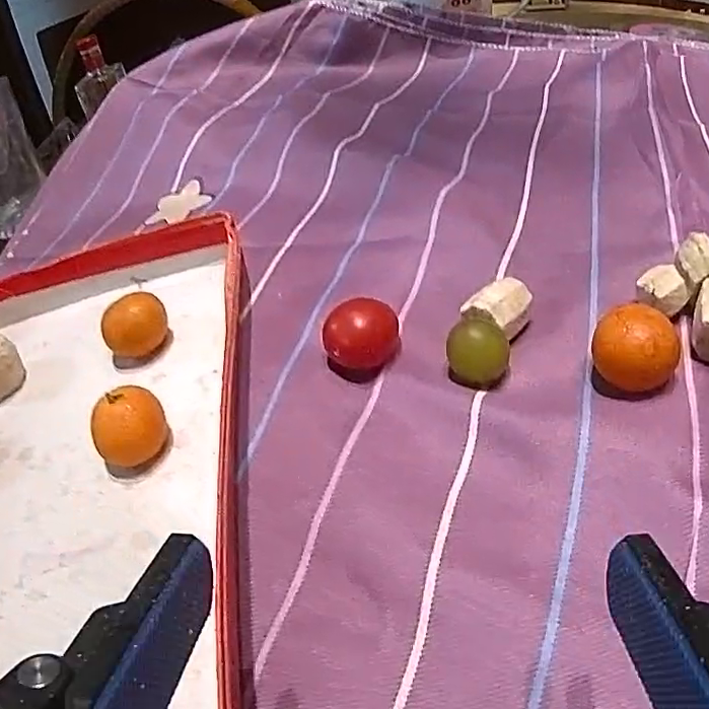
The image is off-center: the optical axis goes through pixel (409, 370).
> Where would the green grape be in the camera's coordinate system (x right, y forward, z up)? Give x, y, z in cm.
[2.7, 24.4, 1.0]
